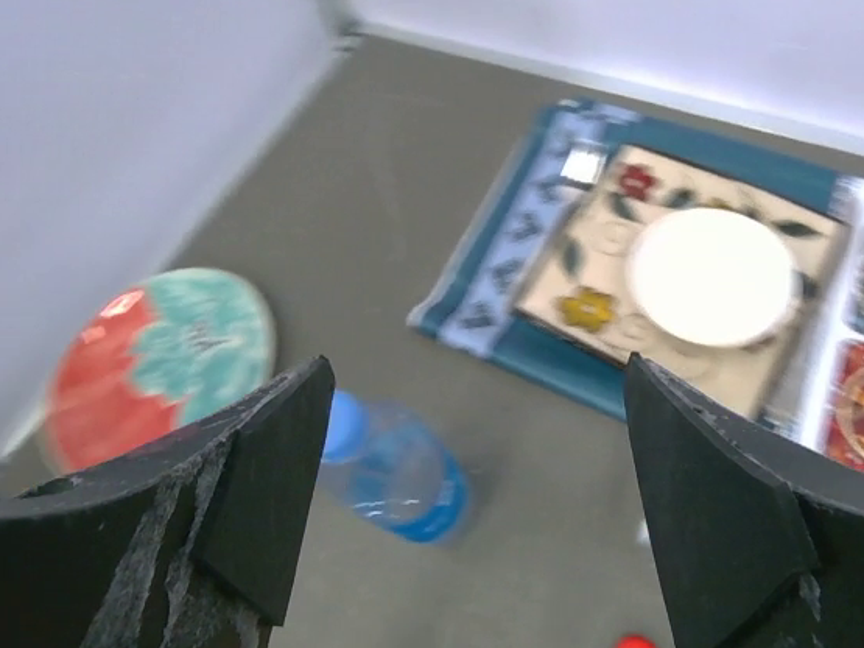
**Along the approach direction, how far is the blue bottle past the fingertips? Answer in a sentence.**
The blue bottle lies ahead of the gripper tips, along the gripper axis, by 2.1 in.

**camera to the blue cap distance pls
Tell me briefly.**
The blue cap is at a depth of 11.2 in.

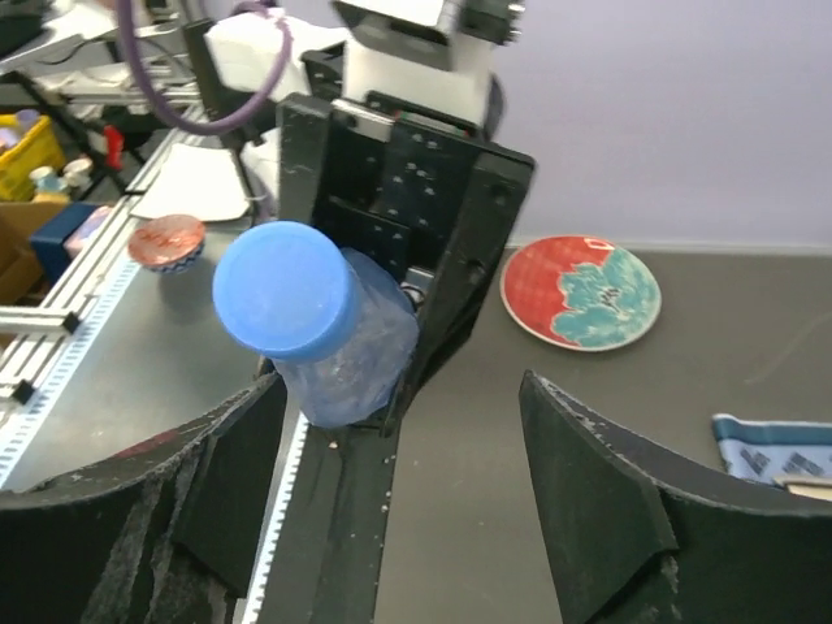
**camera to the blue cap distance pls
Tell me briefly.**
The blue cap is at a depth of 4.5 in.

